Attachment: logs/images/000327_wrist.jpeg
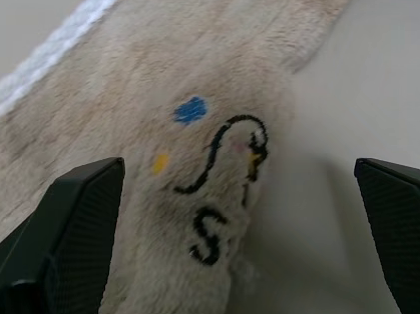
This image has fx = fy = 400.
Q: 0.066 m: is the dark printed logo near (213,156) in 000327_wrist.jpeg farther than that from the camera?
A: Yes
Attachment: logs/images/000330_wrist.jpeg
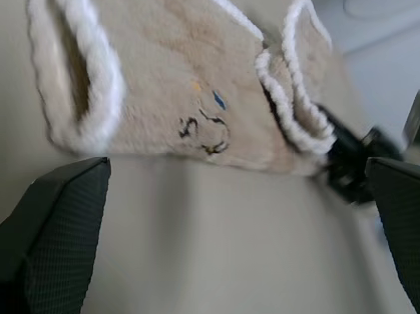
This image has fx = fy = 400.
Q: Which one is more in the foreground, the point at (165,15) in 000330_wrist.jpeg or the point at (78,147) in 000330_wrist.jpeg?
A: The point at (78,147) in 000330_wrist.jpeg
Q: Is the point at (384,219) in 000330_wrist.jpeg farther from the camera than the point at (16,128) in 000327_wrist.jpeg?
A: No
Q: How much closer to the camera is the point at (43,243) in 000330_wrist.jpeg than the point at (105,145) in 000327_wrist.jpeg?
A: 0.054 m
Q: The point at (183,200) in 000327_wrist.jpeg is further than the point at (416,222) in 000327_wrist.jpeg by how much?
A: 0.029 m
